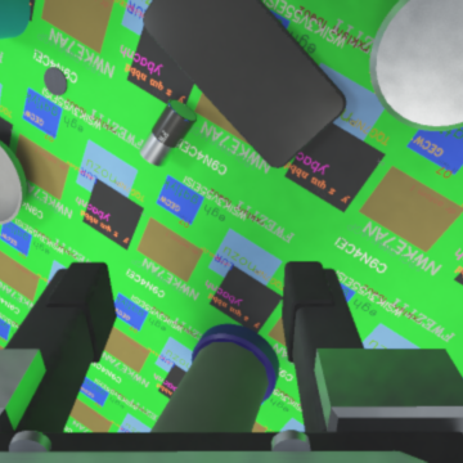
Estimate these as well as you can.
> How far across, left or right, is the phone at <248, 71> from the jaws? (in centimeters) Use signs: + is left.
-1.9
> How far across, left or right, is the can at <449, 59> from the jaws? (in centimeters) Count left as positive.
-13.2
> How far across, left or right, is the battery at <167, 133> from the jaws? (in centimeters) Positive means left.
4.5
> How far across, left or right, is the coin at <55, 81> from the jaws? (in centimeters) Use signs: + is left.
15.1
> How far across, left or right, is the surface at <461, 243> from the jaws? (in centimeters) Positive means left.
-17.8
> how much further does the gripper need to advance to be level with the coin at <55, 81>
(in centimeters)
30.1
